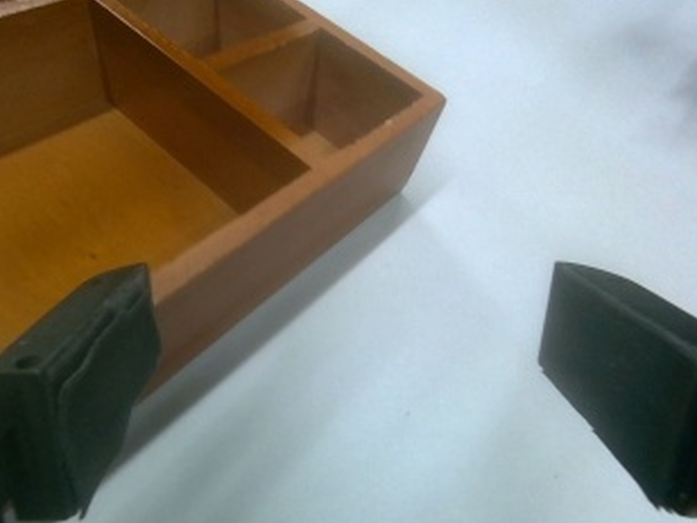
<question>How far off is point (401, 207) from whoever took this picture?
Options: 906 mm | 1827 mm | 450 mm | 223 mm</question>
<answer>223 mm</answer>
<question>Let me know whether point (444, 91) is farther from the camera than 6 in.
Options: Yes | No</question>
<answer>Yes</answer>
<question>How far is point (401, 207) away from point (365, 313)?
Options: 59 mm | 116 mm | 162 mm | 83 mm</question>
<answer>59 mm</answer>
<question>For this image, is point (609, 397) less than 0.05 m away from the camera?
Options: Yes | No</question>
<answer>No</answer>
